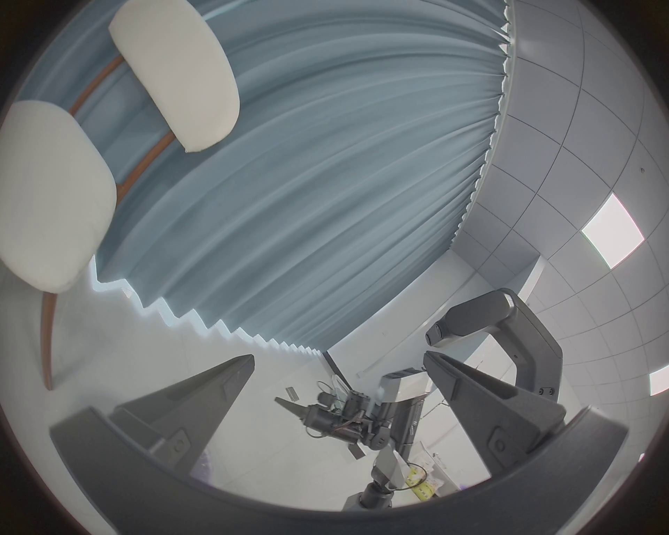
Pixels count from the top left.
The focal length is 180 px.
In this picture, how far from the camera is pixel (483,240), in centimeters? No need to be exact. 216 centimeters from the camera.
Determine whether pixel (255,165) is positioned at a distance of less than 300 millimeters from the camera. no
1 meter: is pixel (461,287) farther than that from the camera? yes
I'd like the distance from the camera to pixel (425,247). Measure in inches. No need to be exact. That's 81 inches.
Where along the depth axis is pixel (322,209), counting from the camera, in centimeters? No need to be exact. That's 77 centimeters.
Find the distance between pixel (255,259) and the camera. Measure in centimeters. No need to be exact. Depth: 84 centimeters.
